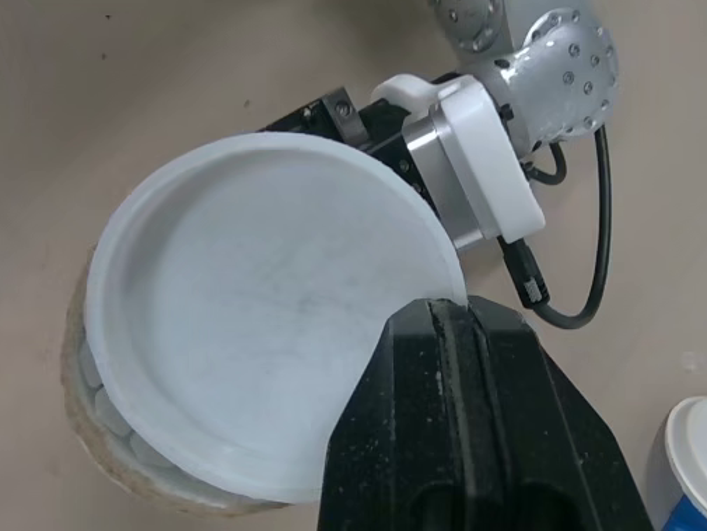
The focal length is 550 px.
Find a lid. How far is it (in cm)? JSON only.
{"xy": [252, 269], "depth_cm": 10.3}
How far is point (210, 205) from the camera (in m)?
0.098
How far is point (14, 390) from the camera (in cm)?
21.0
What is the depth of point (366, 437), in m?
0.062
